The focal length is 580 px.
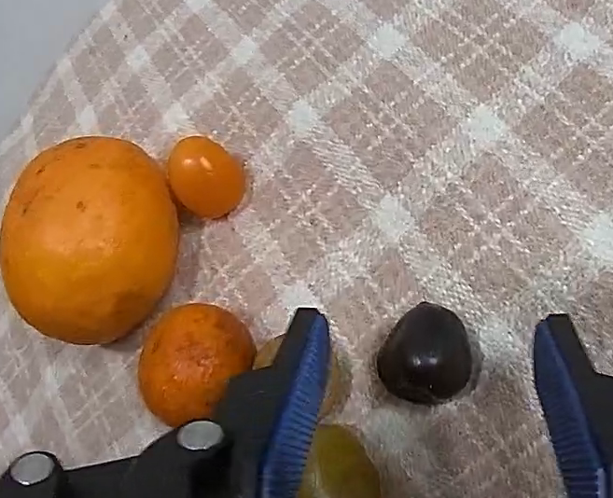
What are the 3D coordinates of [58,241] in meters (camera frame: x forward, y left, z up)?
(0.169, 0.078, 0.001)

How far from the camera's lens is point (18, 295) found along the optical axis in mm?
179

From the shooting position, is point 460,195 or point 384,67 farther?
point 384,67

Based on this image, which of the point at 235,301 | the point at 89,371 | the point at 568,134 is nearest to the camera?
the point at 568,134

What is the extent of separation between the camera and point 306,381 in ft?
0.343

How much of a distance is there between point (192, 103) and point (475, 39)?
11.5 cm

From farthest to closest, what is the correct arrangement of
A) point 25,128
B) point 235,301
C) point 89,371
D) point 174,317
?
1. point 25,128
2. point 89,371
3. point 235,301
4. point 174,317

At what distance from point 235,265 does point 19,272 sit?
2.95 inches

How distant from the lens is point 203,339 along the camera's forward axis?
16.0 cm

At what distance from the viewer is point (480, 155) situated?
0.156 meters

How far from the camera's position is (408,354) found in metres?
0.135

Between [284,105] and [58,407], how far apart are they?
0.515ft

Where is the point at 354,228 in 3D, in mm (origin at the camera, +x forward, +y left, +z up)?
(173, -14, 6)

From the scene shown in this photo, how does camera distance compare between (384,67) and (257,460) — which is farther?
(384,67)

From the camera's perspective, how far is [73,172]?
17.6 cm

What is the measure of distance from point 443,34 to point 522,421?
0.394ft

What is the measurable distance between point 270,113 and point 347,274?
67mm

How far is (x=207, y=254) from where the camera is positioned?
0.201m

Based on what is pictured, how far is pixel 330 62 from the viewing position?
0.192 metres

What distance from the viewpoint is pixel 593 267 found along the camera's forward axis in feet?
0.436

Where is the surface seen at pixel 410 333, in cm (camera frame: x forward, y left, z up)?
(13.6, -2.4, -2.1)

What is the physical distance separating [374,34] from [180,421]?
13.9 cm

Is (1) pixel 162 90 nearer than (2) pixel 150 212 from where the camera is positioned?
No
